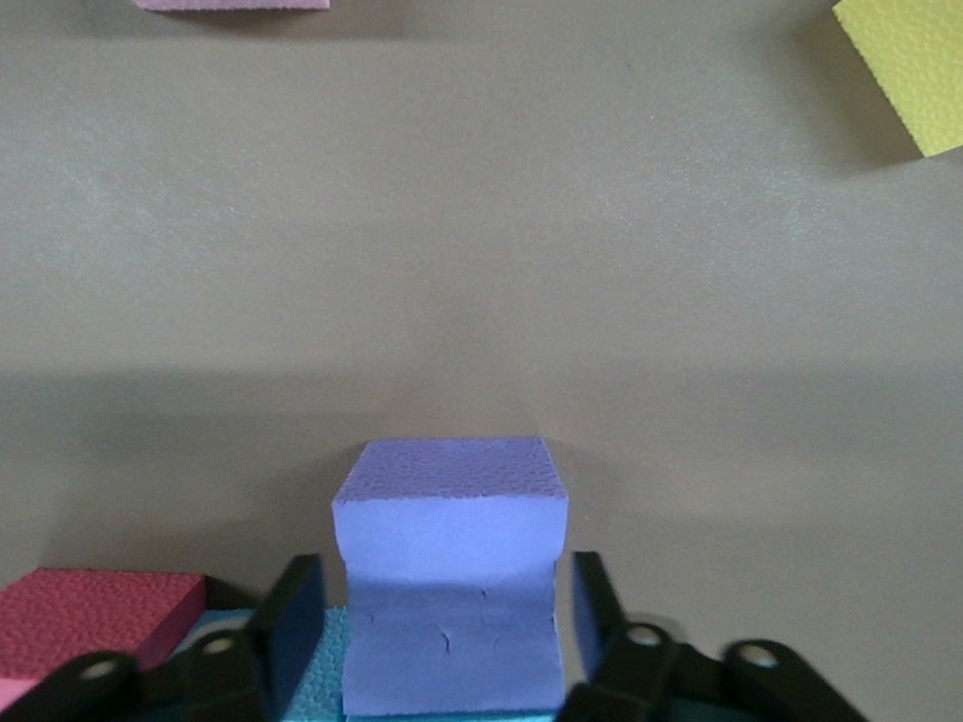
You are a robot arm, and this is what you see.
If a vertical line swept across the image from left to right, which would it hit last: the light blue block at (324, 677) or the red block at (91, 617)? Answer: the light blue block
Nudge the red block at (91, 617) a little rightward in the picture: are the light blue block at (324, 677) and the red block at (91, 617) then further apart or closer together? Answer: closer together
